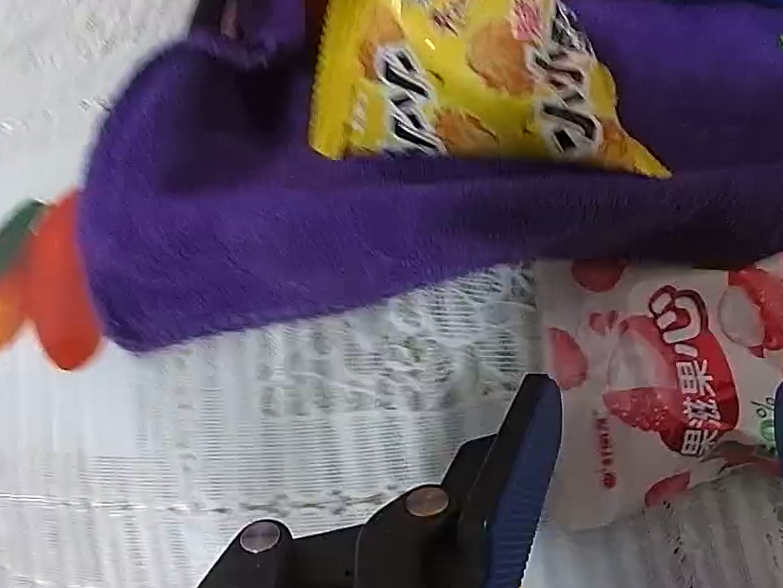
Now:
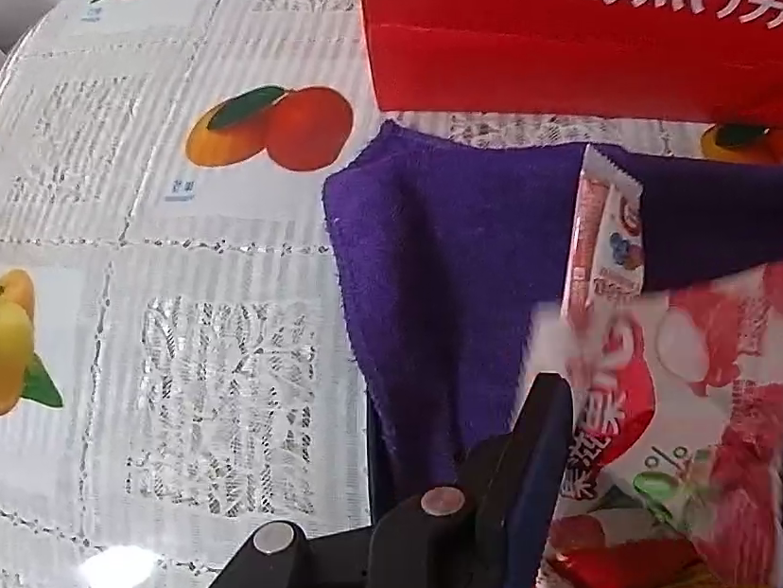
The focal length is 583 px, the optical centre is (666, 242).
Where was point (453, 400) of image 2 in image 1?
out of view
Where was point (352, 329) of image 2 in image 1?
out of view
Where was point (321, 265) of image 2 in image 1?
out of view
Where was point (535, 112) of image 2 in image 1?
out of view
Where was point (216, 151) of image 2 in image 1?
out of view
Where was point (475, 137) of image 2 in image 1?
out of view
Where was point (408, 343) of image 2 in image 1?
out of view
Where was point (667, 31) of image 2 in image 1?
out of view
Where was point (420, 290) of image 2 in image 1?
out of view
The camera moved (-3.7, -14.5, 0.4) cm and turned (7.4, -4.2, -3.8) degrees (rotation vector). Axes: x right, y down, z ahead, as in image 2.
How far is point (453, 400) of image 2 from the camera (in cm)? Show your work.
Same point in image 1: out of view, so can't triangulate
Estimated depth: about 17.6 cm
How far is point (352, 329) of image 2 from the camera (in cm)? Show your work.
Same point in image 1: out of view, so can't triangulate
Estimated depth: about 14.9 cm
